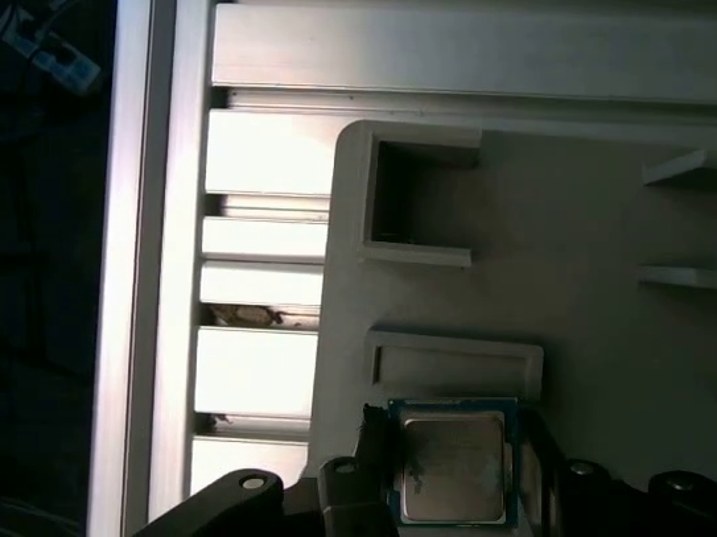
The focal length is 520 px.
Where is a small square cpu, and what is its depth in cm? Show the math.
Location: (458, 465)
Edges: (399, 462), (516, 462)
Span in the image = 516 - 399 = 117 px
True span ~ 3.2 cm
Distance from the camera = focal length * true span / span in the image = 520 * 3.2 / 117 = 14.2 cm
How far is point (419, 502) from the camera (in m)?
0.143
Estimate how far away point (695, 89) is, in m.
0.188
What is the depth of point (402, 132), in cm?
14.8
